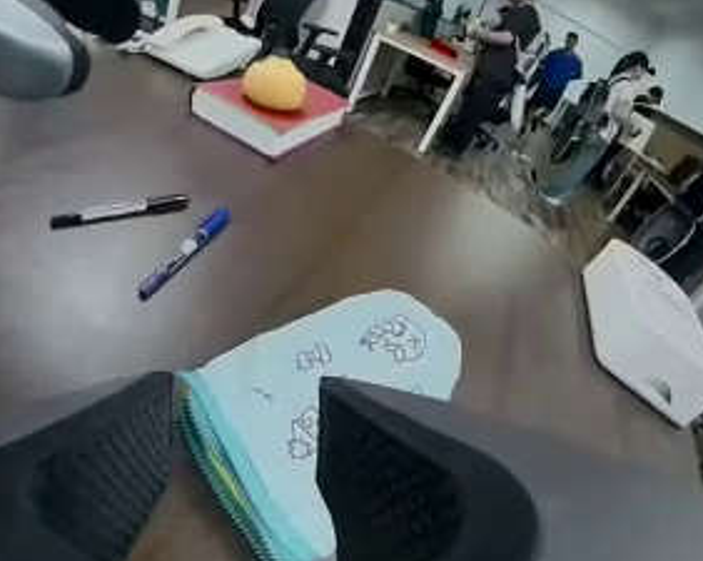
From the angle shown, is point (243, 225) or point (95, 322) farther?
point (243, 225)

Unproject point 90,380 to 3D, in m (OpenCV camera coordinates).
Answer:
(-0.165, 0.074, 0.211)

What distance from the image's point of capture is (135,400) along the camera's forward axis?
0.285ft

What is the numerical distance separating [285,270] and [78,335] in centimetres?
19.8

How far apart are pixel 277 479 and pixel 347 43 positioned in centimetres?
294.8

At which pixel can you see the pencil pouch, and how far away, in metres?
[322, 365], 0.242 metres

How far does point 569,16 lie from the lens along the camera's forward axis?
4683mm

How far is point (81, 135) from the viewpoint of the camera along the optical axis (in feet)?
1.161

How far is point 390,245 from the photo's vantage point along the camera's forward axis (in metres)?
0.478

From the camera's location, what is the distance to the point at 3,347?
186mm

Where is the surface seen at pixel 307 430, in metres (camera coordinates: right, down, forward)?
(-0.022, 0.087, 0.217)

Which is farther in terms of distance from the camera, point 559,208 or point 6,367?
point 559,208

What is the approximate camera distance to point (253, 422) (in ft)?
0.695

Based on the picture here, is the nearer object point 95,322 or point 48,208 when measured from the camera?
point 95,322

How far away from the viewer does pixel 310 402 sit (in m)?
0.226

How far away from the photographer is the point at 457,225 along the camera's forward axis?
605 millimetres

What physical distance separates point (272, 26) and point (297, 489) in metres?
2.400

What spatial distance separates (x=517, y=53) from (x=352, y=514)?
3.472 m
